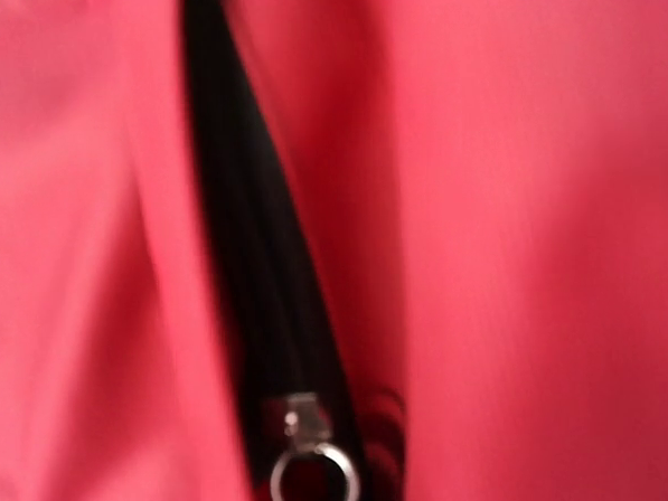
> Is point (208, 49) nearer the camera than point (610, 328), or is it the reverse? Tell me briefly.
That's point (610, 328).
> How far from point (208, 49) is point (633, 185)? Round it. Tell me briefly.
They're about 11 cm apart.
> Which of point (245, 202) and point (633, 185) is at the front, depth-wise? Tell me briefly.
Point (633, 185) is closer to the camera.
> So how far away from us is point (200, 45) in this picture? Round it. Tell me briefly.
Point (200, 45) sits about 14 cm away.
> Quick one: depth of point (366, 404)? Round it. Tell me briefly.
Approximately 14 cm.
